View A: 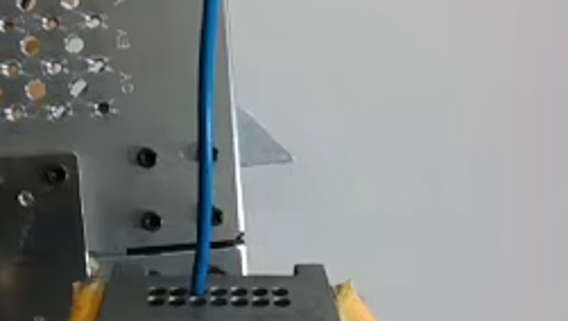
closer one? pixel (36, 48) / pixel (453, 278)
Pixel (36, 48)
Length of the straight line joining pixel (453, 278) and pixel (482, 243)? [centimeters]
2.5 centimeters
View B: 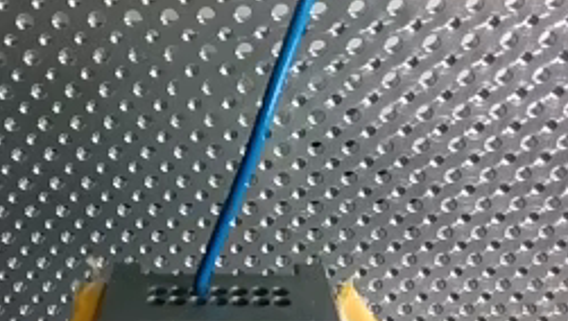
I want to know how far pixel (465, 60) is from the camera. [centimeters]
38.9 centimeters
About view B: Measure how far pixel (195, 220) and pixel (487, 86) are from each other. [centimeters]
18.7 centimeters
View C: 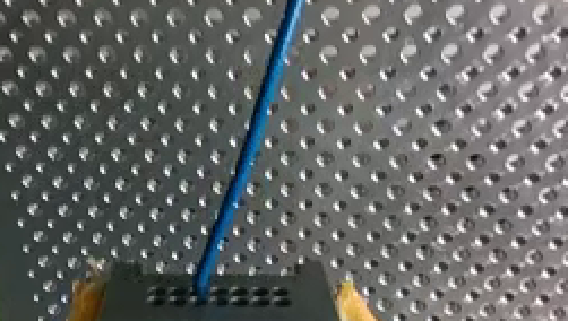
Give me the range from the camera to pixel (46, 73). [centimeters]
37.7 centimeters
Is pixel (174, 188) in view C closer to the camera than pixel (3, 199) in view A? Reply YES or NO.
NO
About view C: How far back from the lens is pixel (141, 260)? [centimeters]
42.9 centimeters
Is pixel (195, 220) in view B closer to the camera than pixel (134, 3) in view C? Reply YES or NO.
NO
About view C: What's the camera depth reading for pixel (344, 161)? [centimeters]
39.0 centimeters
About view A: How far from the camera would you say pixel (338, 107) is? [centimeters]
36.3 centimeters
